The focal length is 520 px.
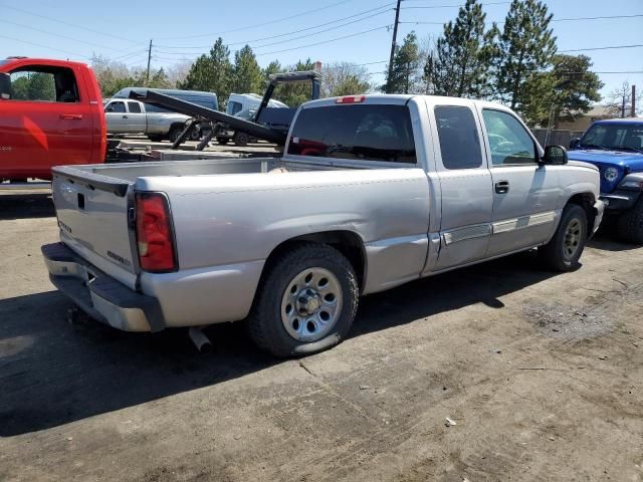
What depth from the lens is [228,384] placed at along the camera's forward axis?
10.7 ft

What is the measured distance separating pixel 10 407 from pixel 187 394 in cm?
95

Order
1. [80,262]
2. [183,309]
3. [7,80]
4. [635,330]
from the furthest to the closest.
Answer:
[7,80] → [635,330] → [80,262] → [183,309]

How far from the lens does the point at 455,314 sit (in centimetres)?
462

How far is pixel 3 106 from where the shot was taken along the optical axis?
7172 mm

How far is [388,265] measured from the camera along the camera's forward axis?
393 centimetres

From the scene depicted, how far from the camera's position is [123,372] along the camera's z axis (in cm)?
335

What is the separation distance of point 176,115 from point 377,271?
19805 mm

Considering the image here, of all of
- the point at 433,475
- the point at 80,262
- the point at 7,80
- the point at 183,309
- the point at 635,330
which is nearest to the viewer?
the point at 433,475

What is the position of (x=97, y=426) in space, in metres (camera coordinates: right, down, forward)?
(-1.19, 0.98, 2.78)

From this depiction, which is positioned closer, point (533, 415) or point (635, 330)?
point (533, 415)

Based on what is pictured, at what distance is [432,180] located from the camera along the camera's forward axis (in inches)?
161

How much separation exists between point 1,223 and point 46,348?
4.59m

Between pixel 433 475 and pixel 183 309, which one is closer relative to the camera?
pixel 433 475

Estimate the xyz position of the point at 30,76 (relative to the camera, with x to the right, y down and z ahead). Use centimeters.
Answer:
(-422, -238, 761)

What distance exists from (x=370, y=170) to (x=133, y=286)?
1.85m

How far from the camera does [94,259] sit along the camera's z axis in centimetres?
345

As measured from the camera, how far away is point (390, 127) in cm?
434

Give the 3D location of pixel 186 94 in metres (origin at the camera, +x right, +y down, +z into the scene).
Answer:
(-6.32, -6.83, 24.50)

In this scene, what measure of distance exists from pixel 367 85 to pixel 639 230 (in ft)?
184

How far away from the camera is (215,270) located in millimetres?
3035

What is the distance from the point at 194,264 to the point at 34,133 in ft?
18.9

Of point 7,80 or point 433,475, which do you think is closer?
point 433,475
